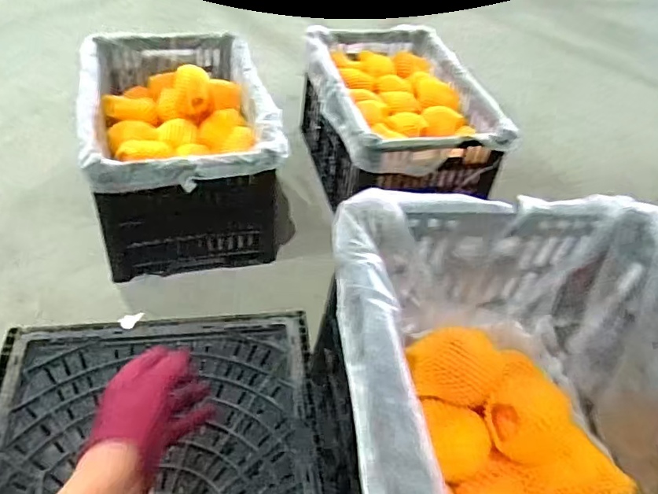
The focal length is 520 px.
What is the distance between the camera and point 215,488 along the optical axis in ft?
1.905

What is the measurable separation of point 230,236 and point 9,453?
0.583 metres

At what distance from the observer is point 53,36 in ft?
5.783

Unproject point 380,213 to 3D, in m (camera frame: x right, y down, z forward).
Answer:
(0.048, -0.031, 0.480)

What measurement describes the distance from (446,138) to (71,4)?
170.9 cm

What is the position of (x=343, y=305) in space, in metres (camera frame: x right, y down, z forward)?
(0.013, 0.050, 0.445)

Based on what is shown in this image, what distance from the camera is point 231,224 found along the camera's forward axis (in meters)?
1.077

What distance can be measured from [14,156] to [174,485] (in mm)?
1100

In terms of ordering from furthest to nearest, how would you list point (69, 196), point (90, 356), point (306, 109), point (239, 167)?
point (306, 109) > point (69, 196) > point (239, 167) > point (90, 356)

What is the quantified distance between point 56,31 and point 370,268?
182.8 centimetres

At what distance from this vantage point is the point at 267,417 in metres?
0.645

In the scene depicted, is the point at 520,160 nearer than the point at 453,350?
No

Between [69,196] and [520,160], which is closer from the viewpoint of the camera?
[69,196]

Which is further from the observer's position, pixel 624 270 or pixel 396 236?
pixel 624 270

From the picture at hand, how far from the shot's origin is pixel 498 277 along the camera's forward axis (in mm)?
597

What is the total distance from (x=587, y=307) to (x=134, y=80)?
1.126m

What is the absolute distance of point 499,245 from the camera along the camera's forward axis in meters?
0.556

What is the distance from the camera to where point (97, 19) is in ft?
6.328

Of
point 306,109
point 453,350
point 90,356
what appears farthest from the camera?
point 306,109

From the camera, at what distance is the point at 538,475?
1.842 feet

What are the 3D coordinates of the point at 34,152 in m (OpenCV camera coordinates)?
(-0.761, -0.245, 1.347)

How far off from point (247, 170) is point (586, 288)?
0.585 metres

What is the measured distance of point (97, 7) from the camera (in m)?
2.026
